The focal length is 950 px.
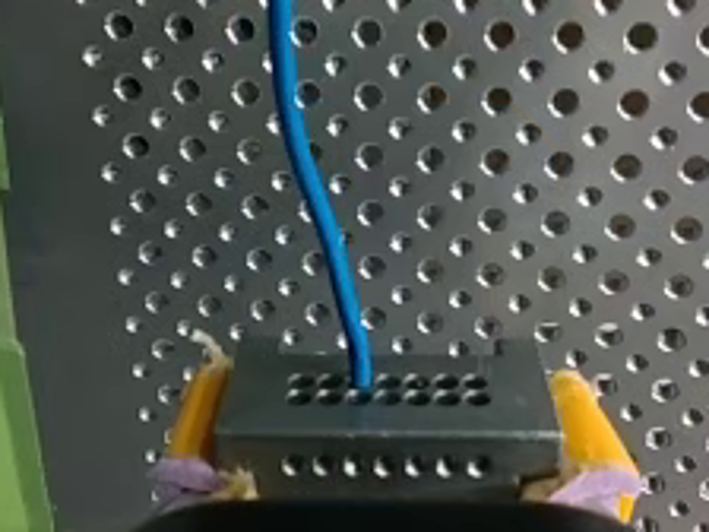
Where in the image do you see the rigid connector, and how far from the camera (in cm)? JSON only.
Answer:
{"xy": [384, 400], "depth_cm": 12.8}

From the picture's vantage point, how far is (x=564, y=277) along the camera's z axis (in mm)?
312

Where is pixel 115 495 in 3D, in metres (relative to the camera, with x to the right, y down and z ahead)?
(-0.098, 0.094, 0.397)

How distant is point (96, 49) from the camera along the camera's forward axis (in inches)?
12.21

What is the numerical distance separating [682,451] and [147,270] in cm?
20.0

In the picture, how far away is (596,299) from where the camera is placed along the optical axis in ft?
1.030

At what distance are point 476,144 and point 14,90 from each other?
155mm

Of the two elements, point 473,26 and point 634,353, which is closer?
point 473,26

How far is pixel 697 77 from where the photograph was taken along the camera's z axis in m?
0.276

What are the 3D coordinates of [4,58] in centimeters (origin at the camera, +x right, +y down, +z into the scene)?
(-11.5, -6.8, 31.8)

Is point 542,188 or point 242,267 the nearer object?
point 542,188

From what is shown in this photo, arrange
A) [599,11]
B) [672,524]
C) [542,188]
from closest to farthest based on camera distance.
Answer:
[599,11], [542,188], [672,524]

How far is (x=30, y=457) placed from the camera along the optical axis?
397mm

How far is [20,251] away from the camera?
0.351 m

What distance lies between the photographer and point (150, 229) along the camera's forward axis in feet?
1.100

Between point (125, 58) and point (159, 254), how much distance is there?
7.2 centimetres

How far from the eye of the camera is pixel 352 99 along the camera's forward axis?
0.300m

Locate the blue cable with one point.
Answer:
[311,169]

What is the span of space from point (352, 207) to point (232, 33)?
6.8 centimetres
